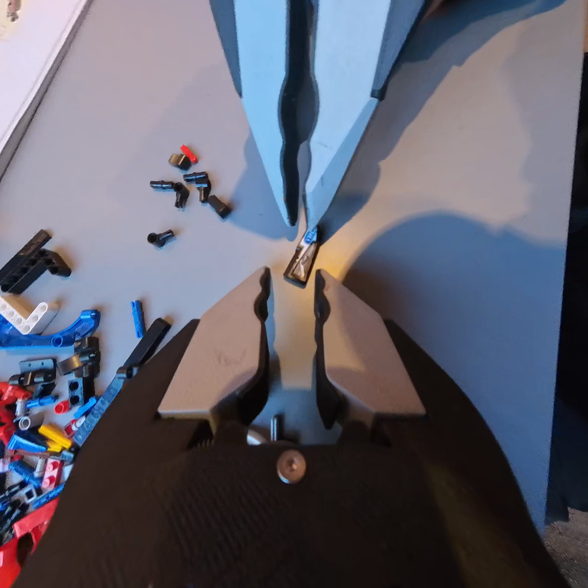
> In three-dimensional space, how far apart are the loose group at pixel (204,184) and the grey table at pixel (413,222)?
13.8 cm
> In three-dimensional space, how far apart are the spot at (237,405) and the spot at (192,41)?
26.3 cm
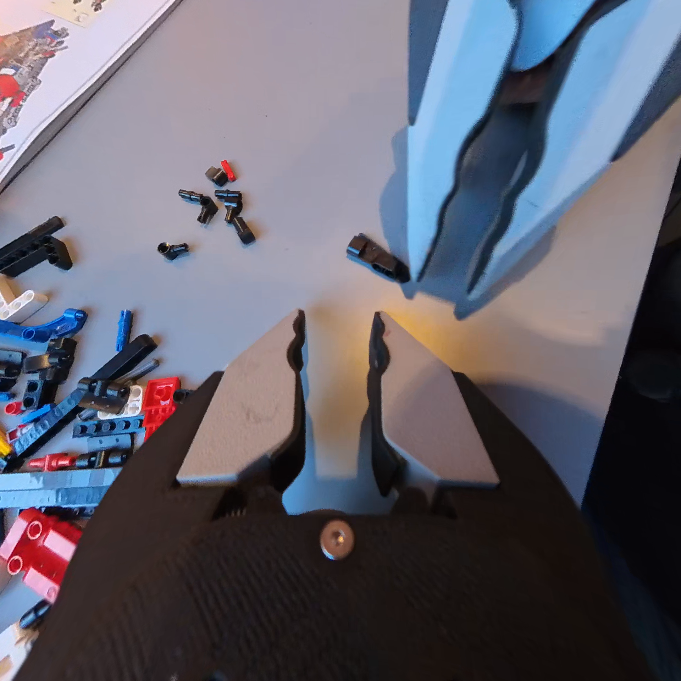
> In three-dimensional space, how far apart are the spot at (229,125) and the grey table at pixel (294,110)?
4.6 cm
> In three-dimensional space, how far apart are the spot at (102,103) and the spot at (60,482)?
25.7 cm
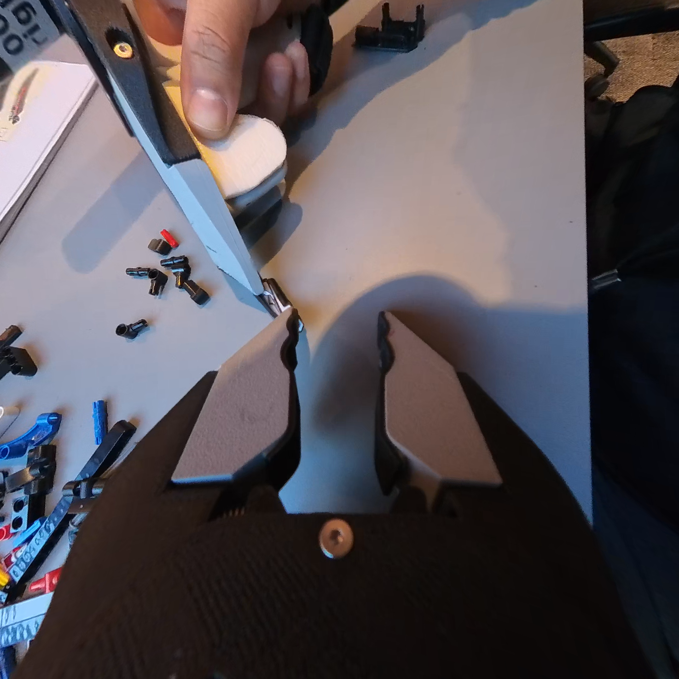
> In three-dimensional space, how far apart are the red pin at pixel (169,237) and the black assembly at pixel (393,33)?
20.6 cm
> In three-dimensional space, how far apart are the booklet at pixel (36,128) and the spot at (138,61)?
23.1 cm
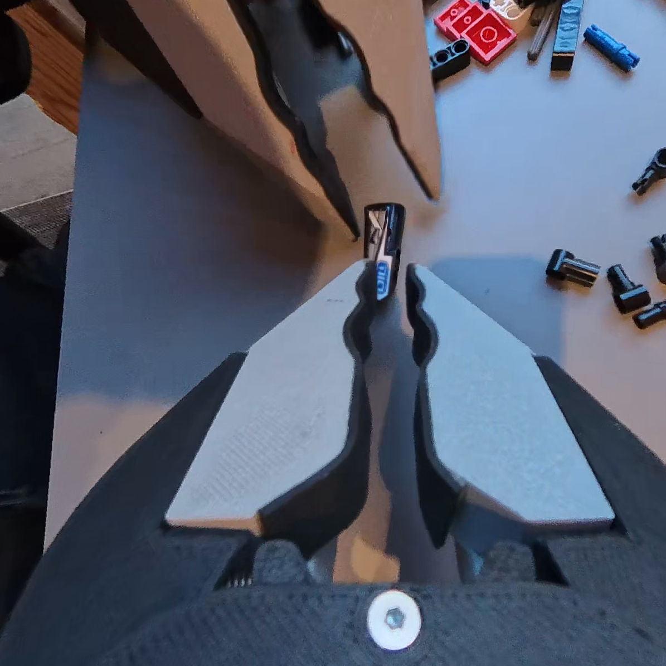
> In three-dimensional space, how far apart are the spot at (321,40) and the spot at (177,341)?
14.8 cm
> In three-dimensional space, how far apart are the spot at (515,139) and the spot at (482,112)?
1.8 cm
